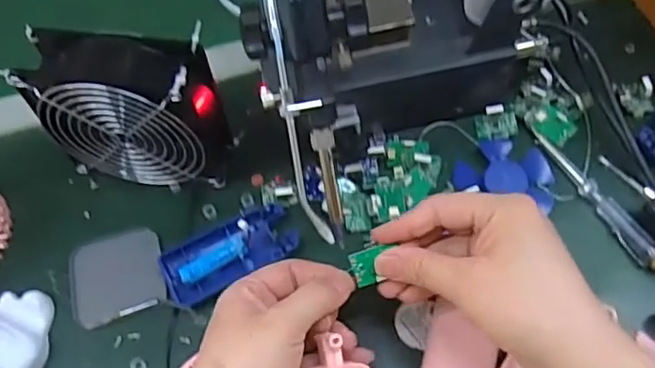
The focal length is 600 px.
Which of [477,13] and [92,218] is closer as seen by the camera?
[477,13]

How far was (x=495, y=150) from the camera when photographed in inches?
17.72

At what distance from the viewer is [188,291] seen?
411 mm

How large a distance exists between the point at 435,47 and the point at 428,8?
0.110ft

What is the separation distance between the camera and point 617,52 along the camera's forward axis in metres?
0.49

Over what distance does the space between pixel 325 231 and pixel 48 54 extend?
0.23 meters

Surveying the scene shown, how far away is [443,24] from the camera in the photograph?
0.43 meters

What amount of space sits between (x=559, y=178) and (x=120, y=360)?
0.34 m

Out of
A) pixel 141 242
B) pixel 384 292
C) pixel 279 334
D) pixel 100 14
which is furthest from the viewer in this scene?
pixel 100 14

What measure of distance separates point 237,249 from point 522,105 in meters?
0.25

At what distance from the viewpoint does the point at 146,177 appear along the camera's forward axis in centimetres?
44.3

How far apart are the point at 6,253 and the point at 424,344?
0.31 m

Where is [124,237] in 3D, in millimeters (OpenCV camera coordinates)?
(-152, 40, 444)

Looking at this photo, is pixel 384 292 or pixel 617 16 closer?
pixel 384 292

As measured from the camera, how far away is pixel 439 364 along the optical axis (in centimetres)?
38.0

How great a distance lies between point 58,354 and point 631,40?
50.4 centimetres

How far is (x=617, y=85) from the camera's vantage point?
0.48 meters

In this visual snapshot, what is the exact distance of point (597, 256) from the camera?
1.363 feet

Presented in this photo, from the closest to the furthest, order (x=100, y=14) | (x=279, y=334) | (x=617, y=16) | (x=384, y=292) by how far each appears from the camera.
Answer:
(x=279, y=334) → (x=384, y=292) → (x=617, y=16) → (x=100, y=14)

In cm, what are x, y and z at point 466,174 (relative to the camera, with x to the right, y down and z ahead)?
(10.4, -0.7, 44.3)

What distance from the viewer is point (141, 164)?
1.421ft

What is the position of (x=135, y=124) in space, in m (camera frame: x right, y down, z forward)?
(-0.130, -0.041, 0.403)

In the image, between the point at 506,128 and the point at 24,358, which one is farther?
the point at 506,128
